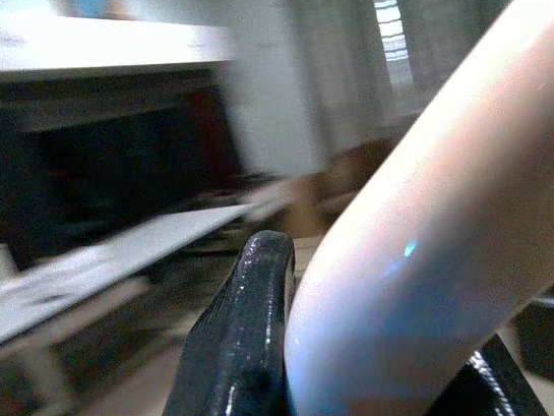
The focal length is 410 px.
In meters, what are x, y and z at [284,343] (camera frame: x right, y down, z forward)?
(0.001, 0.020, 0.062)

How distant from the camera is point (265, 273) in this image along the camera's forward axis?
0.236ft

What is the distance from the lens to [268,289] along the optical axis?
0.068m

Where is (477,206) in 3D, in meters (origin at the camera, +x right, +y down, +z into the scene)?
(0.030, 0.000, 0.061)

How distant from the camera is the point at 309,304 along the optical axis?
62mm

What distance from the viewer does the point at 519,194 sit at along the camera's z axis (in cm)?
5.9

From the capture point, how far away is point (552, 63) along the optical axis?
0.056 metres

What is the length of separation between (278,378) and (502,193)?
4.2cm

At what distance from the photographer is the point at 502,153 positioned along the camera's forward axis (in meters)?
0.059

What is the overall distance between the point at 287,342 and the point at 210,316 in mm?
13

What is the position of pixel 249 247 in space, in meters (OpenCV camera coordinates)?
(-0.006, 0.008, 0.083)

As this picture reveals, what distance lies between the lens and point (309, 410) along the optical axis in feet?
0.192

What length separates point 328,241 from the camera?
2.54 inches

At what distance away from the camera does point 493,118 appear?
60 millimetres
